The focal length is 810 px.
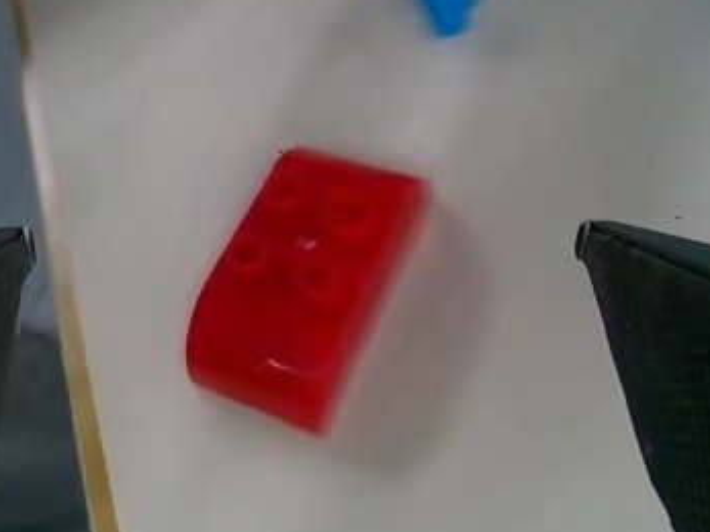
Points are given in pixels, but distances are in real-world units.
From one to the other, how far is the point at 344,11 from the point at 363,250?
0.10 metres

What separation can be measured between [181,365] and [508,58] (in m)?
0.12

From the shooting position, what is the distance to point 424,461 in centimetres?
16.6

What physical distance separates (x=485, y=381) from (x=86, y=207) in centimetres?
11.4

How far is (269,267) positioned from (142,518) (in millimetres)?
59

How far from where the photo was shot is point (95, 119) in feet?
0.75

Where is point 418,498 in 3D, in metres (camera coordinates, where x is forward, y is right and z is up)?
(0.163, 0.012, -0.044)

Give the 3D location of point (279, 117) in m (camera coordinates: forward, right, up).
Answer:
(0.219, -0.021, 0.041)

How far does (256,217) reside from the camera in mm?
174

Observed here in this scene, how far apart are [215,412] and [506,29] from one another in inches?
4.99

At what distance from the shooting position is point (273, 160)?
21.2 cm

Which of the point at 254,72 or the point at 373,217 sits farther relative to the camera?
the point at 254,72

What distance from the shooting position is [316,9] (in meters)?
0.24

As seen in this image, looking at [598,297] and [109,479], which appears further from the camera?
[109,479]

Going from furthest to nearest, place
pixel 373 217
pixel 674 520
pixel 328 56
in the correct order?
pixel 328 56, pixel 373 217, pixel 674 520

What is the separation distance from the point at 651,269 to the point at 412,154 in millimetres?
118

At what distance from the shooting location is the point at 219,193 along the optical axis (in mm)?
209

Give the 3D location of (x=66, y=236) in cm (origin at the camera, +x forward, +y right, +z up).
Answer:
(20.9, -7.7, 0.8)

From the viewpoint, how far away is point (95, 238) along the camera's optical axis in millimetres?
207

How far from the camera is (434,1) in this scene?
0.21 metres

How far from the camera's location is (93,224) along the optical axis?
21.0 centimetres

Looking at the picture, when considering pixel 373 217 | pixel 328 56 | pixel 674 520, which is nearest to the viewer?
pixel 674 520

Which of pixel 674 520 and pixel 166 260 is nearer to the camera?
pixel 674 520
